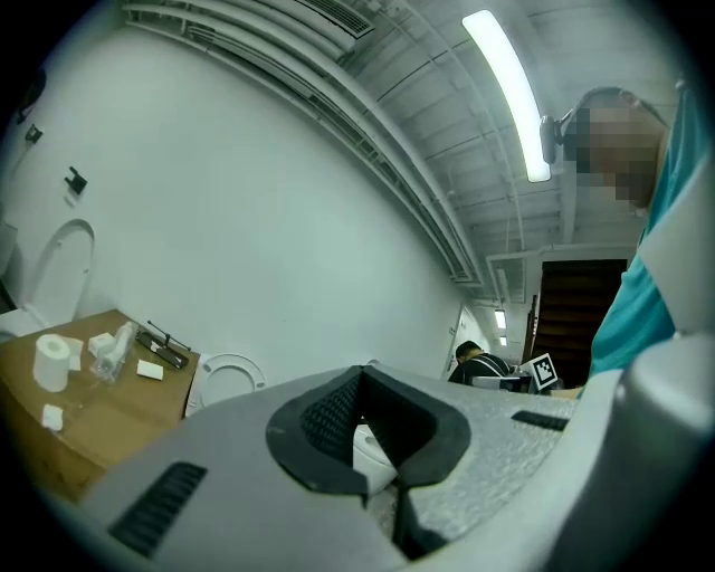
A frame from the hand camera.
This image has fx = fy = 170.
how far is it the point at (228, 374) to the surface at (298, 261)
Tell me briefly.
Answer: Somewhere around 79.1 cm.
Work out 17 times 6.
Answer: 102
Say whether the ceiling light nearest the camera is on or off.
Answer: The nearest ceiling light is on.
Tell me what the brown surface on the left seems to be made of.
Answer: It seems to be made of cardboard.
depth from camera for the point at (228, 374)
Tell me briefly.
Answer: Looks like 63.1 cm.
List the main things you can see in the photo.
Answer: Toilet seats, a paper roll, a brown box-like surface, ceiling pipes, lights, two people, gripper jaws
